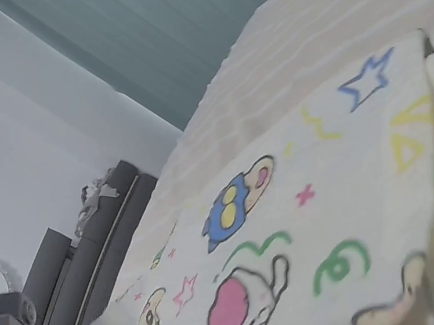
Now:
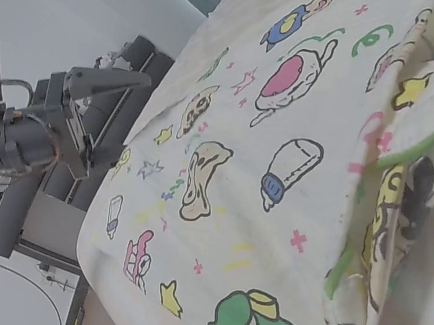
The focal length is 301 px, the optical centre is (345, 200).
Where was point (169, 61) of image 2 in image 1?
[150, 187]
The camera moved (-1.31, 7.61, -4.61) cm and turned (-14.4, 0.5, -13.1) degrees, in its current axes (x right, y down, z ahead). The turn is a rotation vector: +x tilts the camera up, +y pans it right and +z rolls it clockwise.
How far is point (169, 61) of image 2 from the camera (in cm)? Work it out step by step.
Same point in image 1: (150, 187)
Lens distortion: too large to triangulate
Estimated depth ~ 181.5 cm
